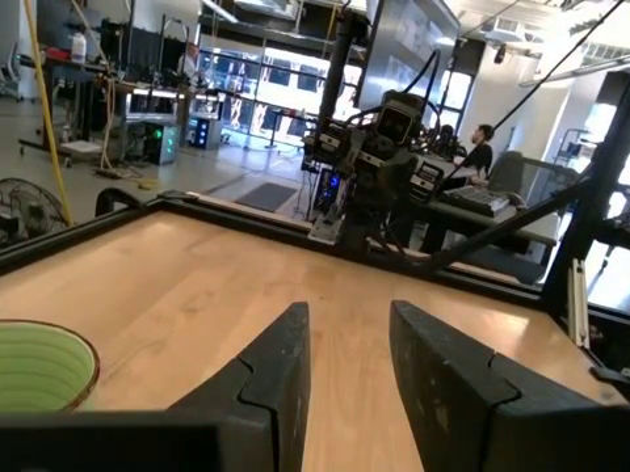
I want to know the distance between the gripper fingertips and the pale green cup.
20.6cm
